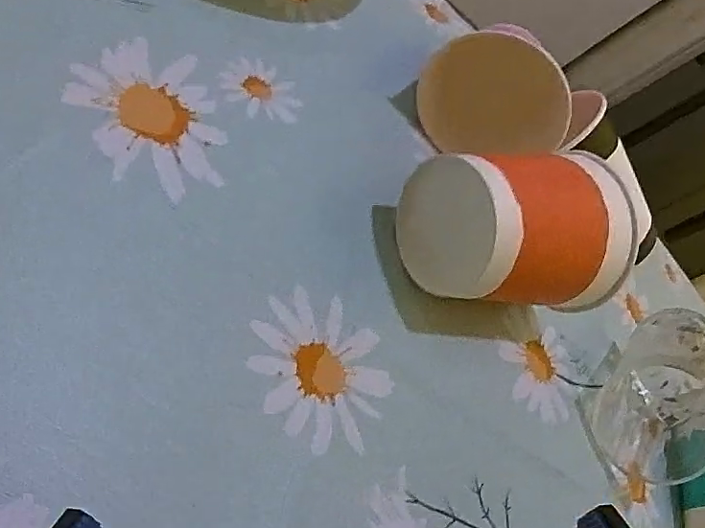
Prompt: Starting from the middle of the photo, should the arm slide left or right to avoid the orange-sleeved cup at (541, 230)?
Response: left

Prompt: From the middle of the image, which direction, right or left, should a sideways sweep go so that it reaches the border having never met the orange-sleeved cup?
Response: left

